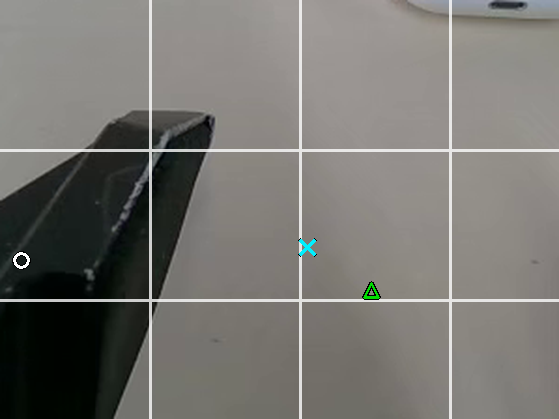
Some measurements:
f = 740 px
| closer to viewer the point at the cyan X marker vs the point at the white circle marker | the point at the white circle marker |
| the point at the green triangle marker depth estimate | 0.120 m |
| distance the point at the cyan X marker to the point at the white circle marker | 0.062 m |
